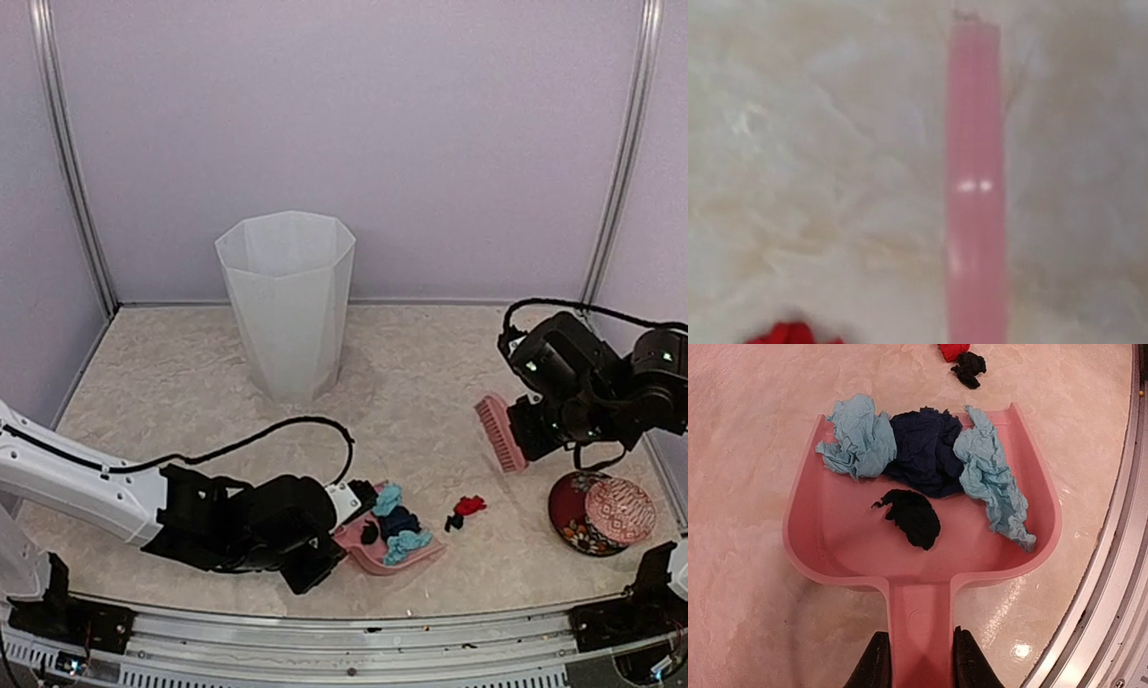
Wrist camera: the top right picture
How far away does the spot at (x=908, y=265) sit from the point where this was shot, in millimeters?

~287 millimeters

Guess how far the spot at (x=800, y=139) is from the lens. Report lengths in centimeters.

~29.2 centimeters

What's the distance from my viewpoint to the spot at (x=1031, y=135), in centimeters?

~30.3 centimeters

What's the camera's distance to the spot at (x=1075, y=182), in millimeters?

~301 millimeters

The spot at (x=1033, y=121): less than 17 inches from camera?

yep

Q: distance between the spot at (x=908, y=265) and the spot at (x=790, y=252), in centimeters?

~4.8 centimeters

